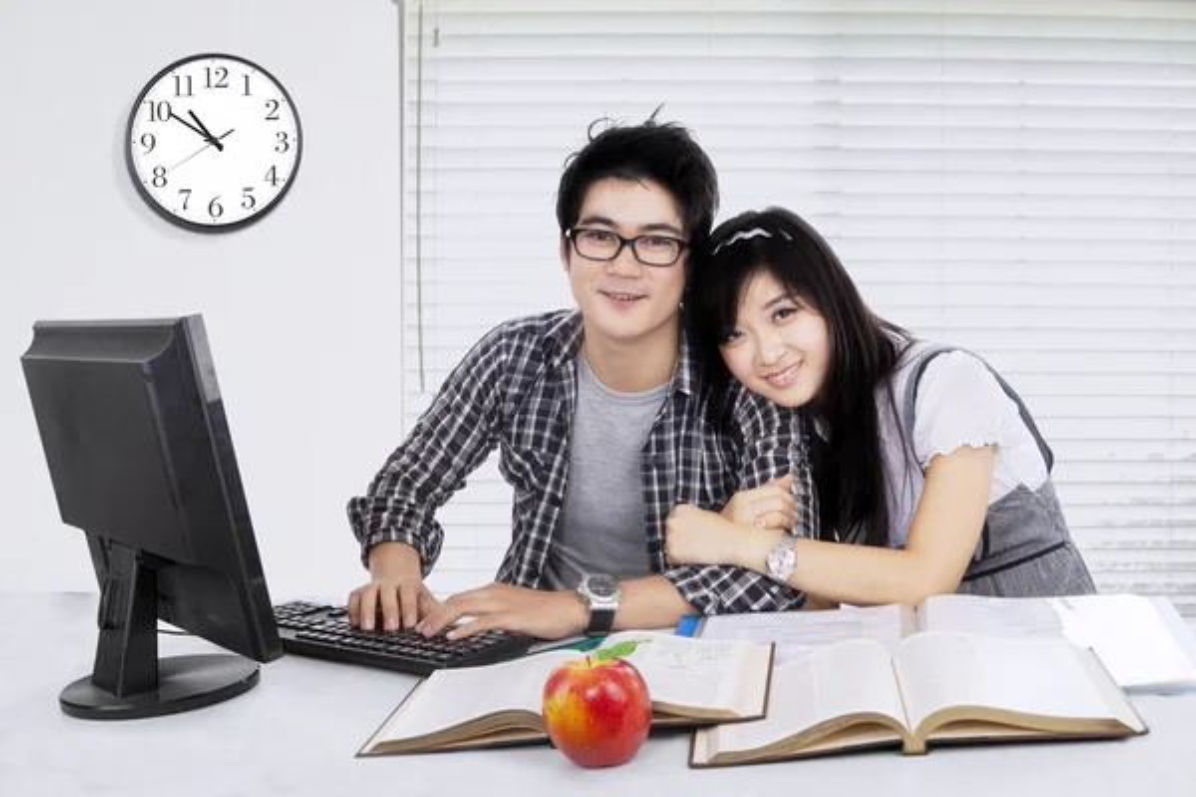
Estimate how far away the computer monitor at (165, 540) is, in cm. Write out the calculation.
Endpoints: (130, 319), (176, 713)
True size ~ 35.8 cm
Apparent size = sqrt((176 - 130)**2 + (713 - 319)**2) = 397 px
Focal length ~ 1170 px
Distance = focal length * true size / apparent size = 1170 * 35.8 / 397 = 105.5 cm
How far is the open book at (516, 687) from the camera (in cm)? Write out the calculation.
Endpoints: (395, 707), (770, 668)
True size ~ 31.7 cm
Apparent size = sqrt((770 - 395)**2 + (707 - 668)**2) = 377 px
Distance = focal length * true size / apparent size = 1170 * 31.7 / 377 = 98.4 cm
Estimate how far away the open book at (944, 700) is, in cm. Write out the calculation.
Endpoints: (691, 743), (1136, 712)
True size ~ 34.6 cm
Apparent size = sqrt((1136 - 691)**2 + (743 - 712)**2) = 446 px
Distance = focal length * true size / apparent size = 1170 * 34.6 / 446 = 90.8 cm
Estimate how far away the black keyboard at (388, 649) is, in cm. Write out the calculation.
Endpoints: (274, 614), (524, 654)
True size ~ 27.1 cm
Apparent size = sqrt((524 - 274)**2 + (654 - 614)**2) = 253 px
Distance = focal length * true size / apparent size = 1170 * 27.1 / 253 = 125.3 cm
